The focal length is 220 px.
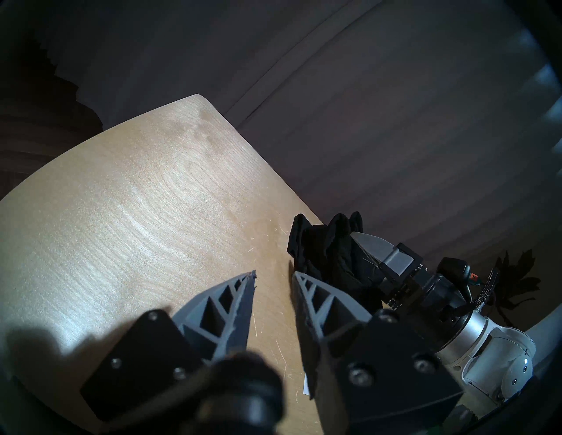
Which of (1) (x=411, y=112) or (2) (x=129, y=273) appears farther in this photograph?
(1) (x=411, y=112)

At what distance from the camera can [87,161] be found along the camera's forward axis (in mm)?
173

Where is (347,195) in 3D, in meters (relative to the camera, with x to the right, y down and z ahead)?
(0.369, -0.112, 1.116)

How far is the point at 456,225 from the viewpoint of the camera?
1104 millimetres

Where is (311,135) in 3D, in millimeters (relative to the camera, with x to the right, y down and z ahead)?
(156, -369, 953)

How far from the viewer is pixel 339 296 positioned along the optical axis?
0.093 m

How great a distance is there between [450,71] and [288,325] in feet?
3.634

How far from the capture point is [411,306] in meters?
0.233

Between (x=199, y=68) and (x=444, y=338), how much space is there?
3.596ft

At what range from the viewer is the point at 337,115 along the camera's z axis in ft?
2.918

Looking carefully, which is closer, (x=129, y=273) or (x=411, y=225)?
(x=129, y=273)

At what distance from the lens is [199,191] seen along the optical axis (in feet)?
0.894

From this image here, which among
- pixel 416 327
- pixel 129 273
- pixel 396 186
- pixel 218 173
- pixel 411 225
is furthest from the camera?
pixel 411 225

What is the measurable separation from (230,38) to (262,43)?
0.129 metres

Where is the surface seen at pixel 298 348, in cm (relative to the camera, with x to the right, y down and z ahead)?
(2.8, 17.4, 26.6)

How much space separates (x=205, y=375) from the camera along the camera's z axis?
0.053 meters

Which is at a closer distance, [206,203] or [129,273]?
[129,273]

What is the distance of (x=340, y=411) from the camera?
0.047 m

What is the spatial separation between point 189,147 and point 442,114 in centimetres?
105.5

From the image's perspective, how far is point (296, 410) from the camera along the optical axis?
211 millimetres

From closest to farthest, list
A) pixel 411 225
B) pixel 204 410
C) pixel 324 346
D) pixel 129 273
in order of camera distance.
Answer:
1. pixel 204 410
2. pixel 324 346
3. pixel 129 273
4. pixel 411 225

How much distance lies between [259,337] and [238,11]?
101.3cm

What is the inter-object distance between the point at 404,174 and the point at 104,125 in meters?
1.571
